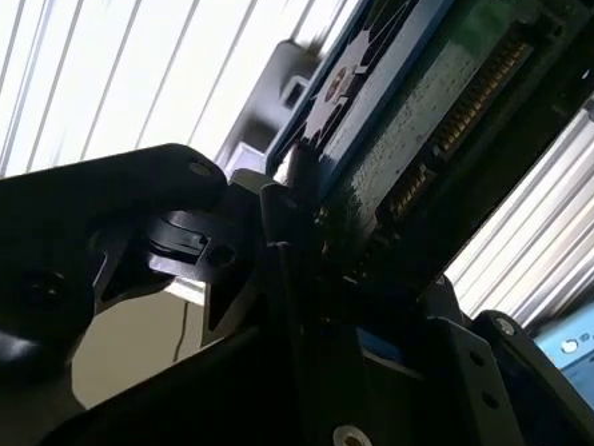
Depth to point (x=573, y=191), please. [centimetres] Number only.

48.4

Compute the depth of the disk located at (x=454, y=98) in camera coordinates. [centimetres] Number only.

9.9

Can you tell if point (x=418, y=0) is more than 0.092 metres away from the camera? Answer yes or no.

Yes.

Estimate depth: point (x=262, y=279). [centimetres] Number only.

10.0

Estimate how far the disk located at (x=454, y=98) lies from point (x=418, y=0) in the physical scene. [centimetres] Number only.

4.8

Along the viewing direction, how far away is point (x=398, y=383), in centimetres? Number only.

9.4

